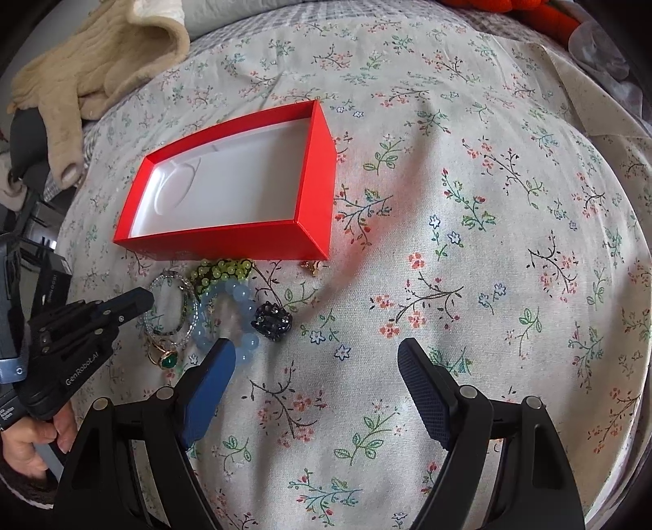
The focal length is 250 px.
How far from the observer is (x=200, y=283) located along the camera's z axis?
0.184 metres

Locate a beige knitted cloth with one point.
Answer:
[82,73]

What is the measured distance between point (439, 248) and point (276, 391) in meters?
0.141

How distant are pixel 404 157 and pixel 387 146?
1.8 centimetres

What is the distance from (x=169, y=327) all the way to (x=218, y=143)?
0.161 m

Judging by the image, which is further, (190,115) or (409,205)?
(190,115)

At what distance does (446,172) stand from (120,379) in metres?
0.349

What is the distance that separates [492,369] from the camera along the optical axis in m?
0.121

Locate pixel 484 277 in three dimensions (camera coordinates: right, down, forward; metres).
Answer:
(0.108, 0.001, 0.138)

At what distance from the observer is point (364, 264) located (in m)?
0.153

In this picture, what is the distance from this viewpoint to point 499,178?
149 millimetres

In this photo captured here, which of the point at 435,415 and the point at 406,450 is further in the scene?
the point at 406,450

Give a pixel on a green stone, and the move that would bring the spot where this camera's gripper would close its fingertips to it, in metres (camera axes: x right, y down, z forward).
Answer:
[167,359], offset (-0.131, 0.035, 0.048)

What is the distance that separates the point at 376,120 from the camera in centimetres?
18.8

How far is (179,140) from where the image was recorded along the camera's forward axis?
0.169m

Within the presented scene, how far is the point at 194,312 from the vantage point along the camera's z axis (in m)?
0.187

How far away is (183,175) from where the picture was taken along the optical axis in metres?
0.187

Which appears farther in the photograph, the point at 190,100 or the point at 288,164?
the point at 190,100

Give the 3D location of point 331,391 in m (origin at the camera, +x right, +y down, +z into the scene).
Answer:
(0.007, 0.069, 0.138)
